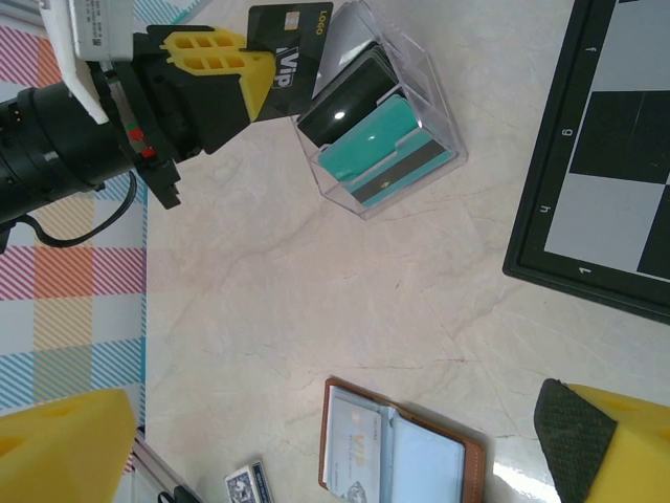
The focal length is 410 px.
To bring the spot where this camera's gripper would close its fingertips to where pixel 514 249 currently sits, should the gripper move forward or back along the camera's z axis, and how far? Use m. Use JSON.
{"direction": "forward", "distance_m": 0.131}

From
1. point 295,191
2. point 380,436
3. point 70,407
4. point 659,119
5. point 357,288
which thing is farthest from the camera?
point 295,191

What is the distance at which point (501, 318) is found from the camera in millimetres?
271

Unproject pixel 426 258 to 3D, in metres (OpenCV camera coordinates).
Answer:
(0.073, 0.004, 0.313)

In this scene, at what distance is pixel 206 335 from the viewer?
0.571m

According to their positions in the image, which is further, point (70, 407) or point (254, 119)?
point (254, 119)

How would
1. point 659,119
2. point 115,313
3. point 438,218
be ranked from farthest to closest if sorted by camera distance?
1. point 115,313
2. point 438,218
3. point 659,119

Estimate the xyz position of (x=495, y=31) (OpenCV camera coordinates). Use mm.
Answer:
(112, -149, 275)

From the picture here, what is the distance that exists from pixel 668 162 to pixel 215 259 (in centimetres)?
48.6

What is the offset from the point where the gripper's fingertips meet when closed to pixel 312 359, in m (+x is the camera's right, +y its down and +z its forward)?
(-0.019, 0.071, 0.316)

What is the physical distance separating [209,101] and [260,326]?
30.0 cm

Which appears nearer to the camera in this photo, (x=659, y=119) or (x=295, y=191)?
(x=659, y=119)

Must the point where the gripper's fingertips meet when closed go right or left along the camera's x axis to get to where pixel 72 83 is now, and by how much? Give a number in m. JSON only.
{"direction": "left", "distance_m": 0.119}

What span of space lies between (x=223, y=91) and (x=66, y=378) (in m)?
0.699

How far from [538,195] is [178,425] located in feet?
2.049

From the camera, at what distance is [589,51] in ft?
0.653

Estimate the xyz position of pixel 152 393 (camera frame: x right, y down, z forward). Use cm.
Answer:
(-31.4, 24.8, 72.2)

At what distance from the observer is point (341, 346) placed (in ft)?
1.243

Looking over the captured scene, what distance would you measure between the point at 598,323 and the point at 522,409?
7.3 cm

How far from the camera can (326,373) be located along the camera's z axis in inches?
15.52

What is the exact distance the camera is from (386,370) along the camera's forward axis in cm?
34.0

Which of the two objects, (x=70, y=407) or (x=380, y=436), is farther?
(x=380, y=436)

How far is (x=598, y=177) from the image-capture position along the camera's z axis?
7.70 inches

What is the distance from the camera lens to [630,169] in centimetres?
18.6

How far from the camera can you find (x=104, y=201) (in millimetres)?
748

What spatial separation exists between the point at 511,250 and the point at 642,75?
9.8 centimetres

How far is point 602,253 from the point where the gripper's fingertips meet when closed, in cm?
16.7
